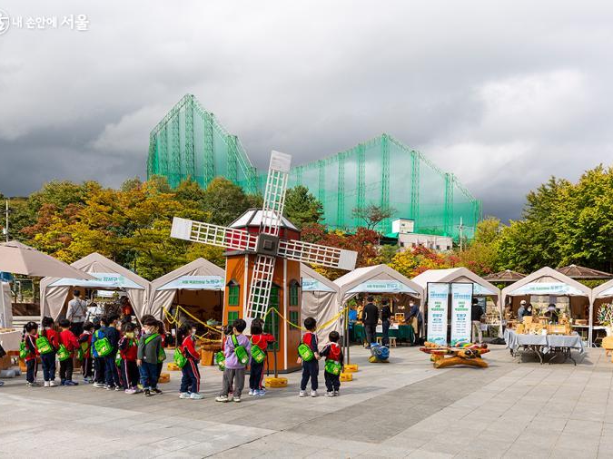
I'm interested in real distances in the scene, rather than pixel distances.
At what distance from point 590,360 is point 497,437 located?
11.1 m

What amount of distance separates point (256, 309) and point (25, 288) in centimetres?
3648

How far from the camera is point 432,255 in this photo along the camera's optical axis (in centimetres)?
4221

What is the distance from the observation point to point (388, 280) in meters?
21.2

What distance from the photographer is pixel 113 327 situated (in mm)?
10674

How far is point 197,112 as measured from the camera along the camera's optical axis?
79.4m

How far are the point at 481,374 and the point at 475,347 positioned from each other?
3.78 ft

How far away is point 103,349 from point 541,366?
1073 centimetres

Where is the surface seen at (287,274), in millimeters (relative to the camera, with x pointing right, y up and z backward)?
(-433, -1023, -13482)

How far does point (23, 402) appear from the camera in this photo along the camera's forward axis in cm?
911

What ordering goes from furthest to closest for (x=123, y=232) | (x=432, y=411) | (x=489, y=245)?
(x=489, y=245) → (x=123, y=232) → (x=432, y=411)

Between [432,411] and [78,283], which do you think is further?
[78,283]

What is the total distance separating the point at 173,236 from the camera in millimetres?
13642

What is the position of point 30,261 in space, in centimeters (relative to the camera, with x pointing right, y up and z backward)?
(-573, -67, -1241)

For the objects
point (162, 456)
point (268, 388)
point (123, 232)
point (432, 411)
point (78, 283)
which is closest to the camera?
point (162, 456)

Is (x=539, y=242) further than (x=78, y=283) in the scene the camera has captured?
Yes

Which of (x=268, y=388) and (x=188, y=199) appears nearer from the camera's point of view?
(x=268, y=388)

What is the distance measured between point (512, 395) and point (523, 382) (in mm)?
1852

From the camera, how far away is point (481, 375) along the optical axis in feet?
42.6

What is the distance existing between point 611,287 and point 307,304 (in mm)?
10746

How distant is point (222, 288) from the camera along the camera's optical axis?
21.5 meters

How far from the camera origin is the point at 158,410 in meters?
8.54

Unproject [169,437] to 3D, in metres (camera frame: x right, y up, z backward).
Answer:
(-1.57, -2.39, -6.83)
